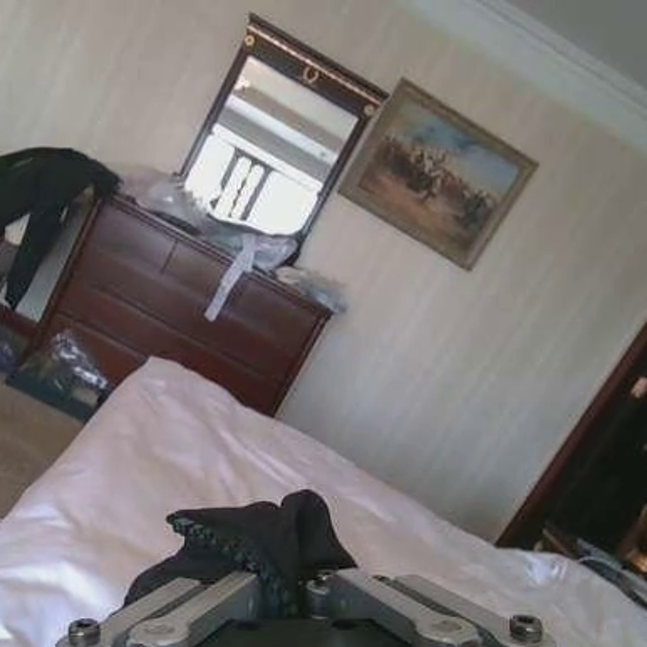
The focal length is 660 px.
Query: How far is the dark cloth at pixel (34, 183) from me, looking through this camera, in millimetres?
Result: Depth: 2523 millimetres.
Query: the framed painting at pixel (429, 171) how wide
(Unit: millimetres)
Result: Somewhere near 809 millimetres.
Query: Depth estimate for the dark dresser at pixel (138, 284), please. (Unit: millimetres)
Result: I'd say 2965 millimetres.
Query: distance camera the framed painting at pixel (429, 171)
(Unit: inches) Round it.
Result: Depth: 130 inches.
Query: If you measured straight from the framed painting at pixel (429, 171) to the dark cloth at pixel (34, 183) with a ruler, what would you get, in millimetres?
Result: Just about 1933 millimetres.
